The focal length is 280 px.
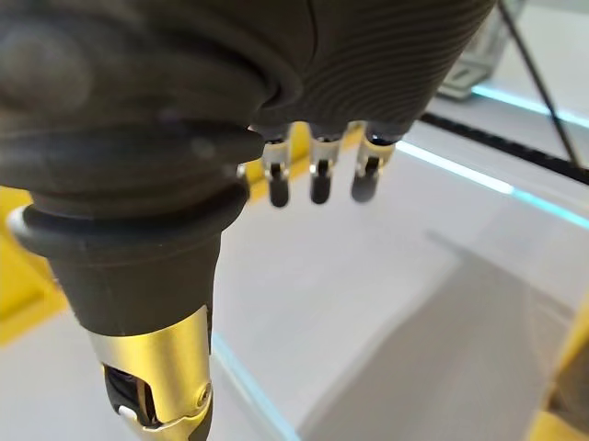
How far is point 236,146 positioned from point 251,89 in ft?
0.038

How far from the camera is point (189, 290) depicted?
70 mm

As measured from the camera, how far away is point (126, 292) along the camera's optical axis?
2.42 inches

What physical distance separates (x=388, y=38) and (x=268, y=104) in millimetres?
30

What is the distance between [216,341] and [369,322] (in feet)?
1.382

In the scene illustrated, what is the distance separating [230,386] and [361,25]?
745 mm

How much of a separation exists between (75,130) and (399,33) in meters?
0.066

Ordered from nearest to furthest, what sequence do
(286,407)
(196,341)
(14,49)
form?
(14,49), (196,341), (286,407)

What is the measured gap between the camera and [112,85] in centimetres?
4.1

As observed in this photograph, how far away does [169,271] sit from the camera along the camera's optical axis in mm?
63

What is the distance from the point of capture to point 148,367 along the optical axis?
0.241 ft

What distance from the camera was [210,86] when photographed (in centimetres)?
4.9

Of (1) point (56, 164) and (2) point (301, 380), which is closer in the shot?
(1) point (56, 164)

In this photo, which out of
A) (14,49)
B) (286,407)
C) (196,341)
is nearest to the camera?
(14,49)

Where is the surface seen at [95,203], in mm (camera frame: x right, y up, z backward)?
(-35, 5, -51)

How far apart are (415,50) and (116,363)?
10.7cm

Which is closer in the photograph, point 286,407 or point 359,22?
point 359,22

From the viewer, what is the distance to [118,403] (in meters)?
0.079

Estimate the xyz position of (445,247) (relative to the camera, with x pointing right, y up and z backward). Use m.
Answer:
(0.554, -0.052, -0.979)

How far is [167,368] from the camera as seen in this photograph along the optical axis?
7.6 centimetres

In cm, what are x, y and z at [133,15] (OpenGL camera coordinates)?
(-2.1, 3.0, -3.8)

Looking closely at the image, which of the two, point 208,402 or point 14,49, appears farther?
point 208,402

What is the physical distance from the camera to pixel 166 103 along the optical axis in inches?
1.82
